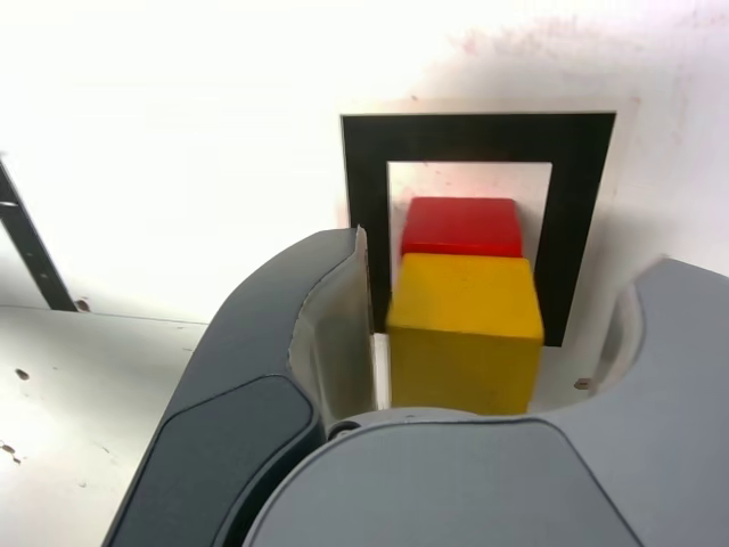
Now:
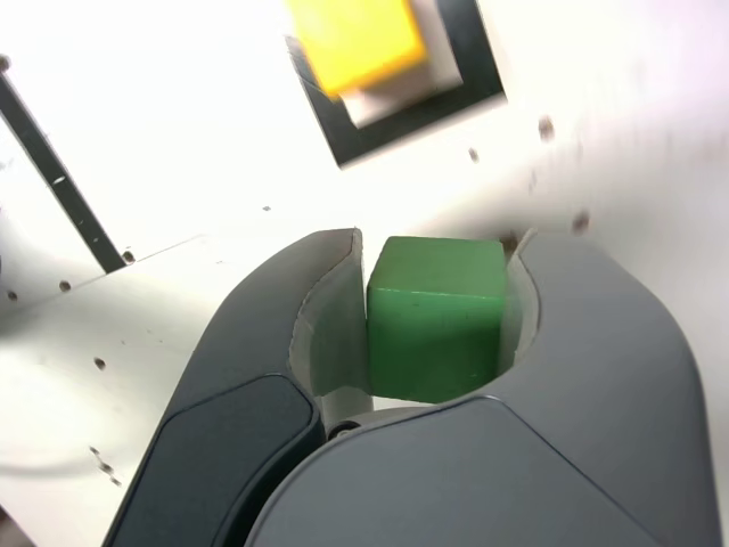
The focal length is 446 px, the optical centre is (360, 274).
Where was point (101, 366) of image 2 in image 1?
[24, 377]
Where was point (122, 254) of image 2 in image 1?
[75, 301]
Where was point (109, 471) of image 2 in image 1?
[15, 450]
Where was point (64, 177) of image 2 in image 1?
[17, 205]
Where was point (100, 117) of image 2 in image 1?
[80, 168]
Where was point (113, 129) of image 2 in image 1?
[94, 186]
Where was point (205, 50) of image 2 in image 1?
[240, 161]
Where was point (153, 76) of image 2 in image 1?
[162, 158]
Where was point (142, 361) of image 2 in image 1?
[76, 389]
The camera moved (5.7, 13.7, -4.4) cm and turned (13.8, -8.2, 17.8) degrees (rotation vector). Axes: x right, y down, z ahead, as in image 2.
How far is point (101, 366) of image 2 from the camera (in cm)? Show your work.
In image 1: (24, 377)
Lens distortion: small
Without the rotation = (24, 377) rotated by (-13.8, 8.2, -17.8) degrees = (147, 577)
Disparity in y = 577 − 366 = 211 px
Pixels from centre = 577 − 274 = 303 px
Depth = (focal length × move down − pixels from centre × move ahead) ÷ disparity = (446 × 13.7 − 303 × (-4.4)) ÷ 211 = (6110.2 − (-1333.2)) ÷ 211 = 7443.4 ÷ 211 = 35.3 cm
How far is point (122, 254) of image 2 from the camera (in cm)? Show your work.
In image 1: (75, 301)
Lens distortion: small
Without the rotation = (75, 301) rotated by (-13.8, 8.2, -17.8) degrees = (180, 482)
Disparity in y = 482 − 254 = 228 px
Pixels from centre = 482 − 274 = 208 px
Depth = (focal length × move down − pixels from centre × move ahead) ÷ disparity = (446 × 13.7 − 208 × (-4.4)) ÷ 228 = (6110.2 − (-915.2)) ÷ 228 = 7025.4 ÷ 228 = 30.8 cm
